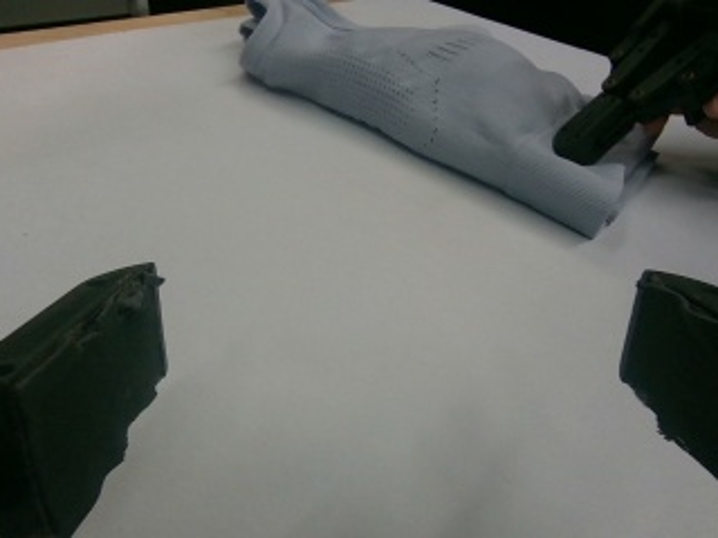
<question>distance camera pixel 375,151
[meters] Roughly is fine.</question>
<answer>0.30 m</answer>
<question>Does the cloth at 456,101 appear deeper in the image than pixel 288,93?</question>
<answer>no</answer>
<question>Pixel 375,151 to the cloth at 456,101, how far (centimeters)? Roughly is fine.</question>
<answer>6 cm</answer>
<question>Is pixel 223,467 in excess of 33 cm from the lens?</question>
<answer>no</answer>
